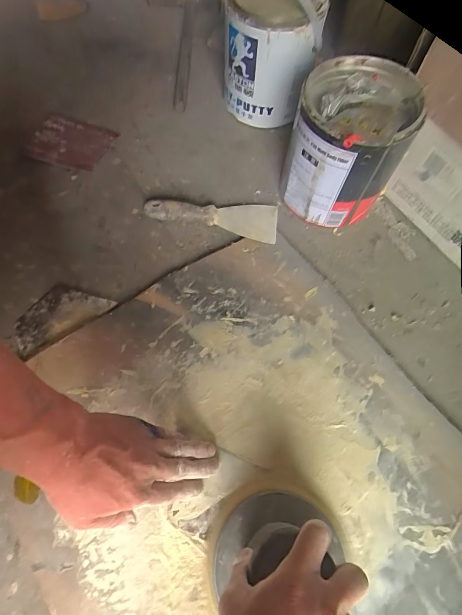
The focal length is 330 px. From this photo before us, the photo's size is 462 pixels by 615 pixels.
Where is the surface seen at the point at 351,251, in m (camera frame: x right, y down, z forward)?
(0.183, -0.086, 0.503)

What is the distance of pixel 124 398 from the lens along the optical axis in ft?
1.289

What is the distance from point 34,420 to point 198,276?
0.272 m

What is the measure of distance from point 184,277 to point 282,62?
380mm

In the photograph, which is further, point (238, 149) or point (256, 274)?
point (238, 149)

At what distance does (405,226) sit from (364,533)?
429 mm

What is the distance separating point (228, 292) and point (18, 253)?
0.306 meters

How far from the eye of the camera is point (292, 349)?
1.398 feet

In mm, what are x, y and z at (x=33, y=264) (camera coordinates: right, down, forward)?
(-279, -61, 467)

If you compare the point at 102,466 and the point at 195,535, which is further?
the point at 195,535

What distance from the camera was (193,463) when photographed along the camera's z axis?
1.158 feet

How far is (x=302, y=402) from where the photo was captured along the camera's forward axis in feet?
1.303

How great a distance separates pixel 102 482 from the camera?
0.276 m

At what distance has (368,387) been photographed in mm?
411

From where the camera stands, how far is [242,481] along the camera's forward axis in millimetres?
362

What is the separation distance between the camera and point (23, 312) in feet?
1.466

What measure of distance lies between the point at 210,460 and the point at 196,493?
3.4cm

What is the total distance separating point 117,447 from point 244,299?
0.786 ft

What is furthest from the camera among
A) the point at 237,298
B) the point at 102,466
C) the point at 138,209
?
the point at 138,209

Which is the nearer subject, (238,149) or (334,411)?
(334,411)

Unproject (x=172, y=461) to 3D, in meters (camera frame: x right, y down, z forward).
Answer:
(-0.059, 0.156, 0.335)

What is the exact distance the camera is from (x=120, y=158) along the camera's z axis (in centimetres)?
55.4

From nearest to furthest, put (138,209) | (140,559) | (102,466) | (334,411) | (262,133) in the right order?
1. (102,466)
2. (140,559)
3. (334,411)
4. (138,209)
5. (262,133)
